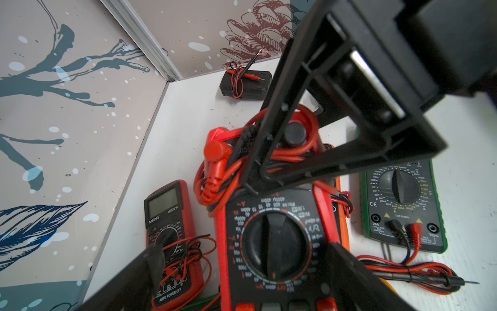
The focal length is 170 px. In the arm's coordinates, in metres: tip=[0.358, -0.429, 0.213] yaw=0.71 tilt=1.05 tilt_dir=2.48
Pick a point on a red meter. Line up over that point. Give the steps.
Red meter: at (169, 226)
Spot straight below the gripper: (249, 251)
Gap right in the picture ≈ -0.196 m
Gap up in the picture ≈ 0.048 m
Picture right, in the arm's axes = (cos(yaw), sin(yaw)) = (cos(0.71), sin(0.71)) = (0.758, 0.652)
Picture up, in the arm's axes = (-sin(yaw), cos(yaw)) = (-0.652, 0.758)
Move = gap right × picture right + gap up × picture up = -0.196 × (0.758, 0.652) + 0.048 × (-0.652, 0.758) = (-0.180, -0.091) m
Goal = tip + move = (0.358, -0.429) + (-0.180, -0.091) = (0.178, -0.520) m
Length of the move = √((-0.180)² + (-0.091)²) = 0.202 m
Lined up before moving (within 0.02 m)? 0.202 ≥ 0.02, so no
